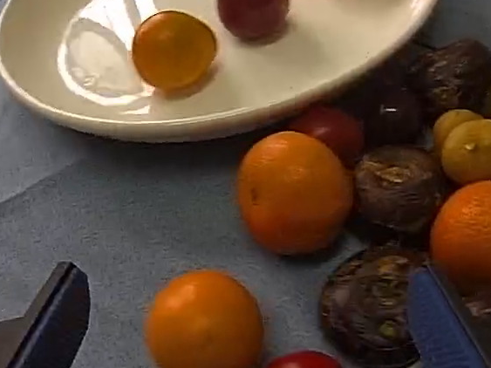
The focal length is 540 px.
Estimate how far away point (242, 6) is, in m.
0.264
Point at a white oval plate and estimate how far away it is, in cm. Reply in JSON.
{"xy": [61, 44], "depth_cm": 30.6}
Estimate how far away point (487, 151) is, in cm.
16.9
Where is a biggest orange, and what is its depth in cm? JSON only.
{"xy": [294, 186], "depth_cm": 17.8}
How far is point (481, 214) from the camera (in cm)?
15.2
